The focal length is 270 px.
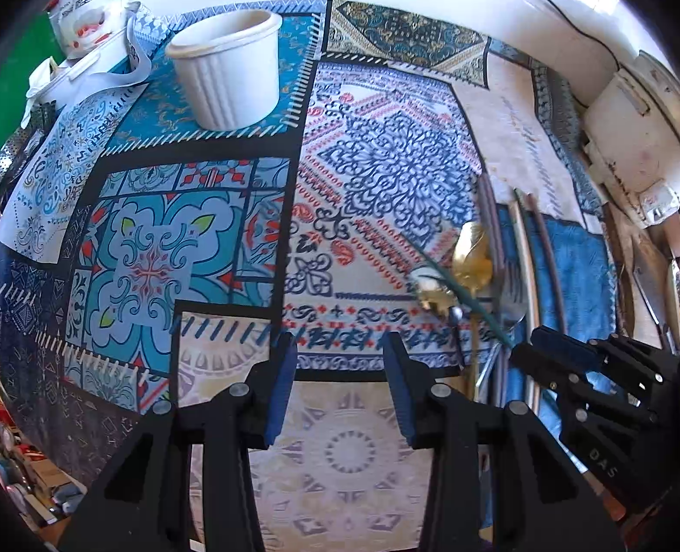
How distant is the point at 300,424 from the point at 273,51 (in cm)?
26.6

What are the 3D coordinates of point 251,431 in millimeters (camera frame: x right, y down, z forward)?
(-25, 44, 63)

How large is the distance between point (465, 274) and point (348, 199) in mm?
98

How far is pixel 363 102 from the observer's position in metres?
0.22

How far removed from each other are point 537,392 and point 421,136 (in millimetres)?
242

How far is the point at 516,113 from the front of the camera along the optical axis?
262mm

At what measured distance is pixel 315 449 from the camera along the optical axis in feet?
0.43

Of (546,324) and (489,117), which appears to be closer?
(546,324)

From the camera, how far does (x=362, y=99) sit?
222 millimetres

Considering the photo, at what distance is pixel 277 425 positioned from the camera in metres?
0.07

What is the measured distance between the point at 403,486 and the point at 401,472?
0.039 ft

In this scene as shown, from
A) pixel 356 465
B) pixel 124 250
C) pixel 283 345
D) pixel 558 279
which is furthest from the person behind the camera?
pixel 558 279

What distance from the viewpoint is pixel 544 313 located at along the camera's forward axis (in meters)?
0.17

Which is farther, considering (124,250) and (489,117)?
(489,117)

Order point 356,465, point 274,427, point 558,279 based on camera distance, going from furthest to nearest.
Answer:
1. point 558,279
2. point 356,465
3. point 274,427

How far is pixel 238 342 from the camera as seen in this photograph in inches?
5.76

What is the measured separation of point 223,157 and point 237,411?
0.19 meters

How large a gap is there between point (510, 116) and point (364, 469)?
0.42 meters

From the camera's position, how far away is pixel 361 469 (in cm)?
13.1

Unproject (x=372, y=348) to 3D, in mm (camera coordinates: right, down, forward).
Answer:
(20, 44, 155)

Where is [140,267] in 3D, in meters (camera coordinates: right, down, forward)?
(-0.144, -0.006, 0.152)

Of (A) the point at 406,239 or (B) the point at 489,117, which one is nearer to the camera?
(A) the point at 406,239

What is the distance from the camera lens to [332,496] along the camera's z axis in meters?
0.12
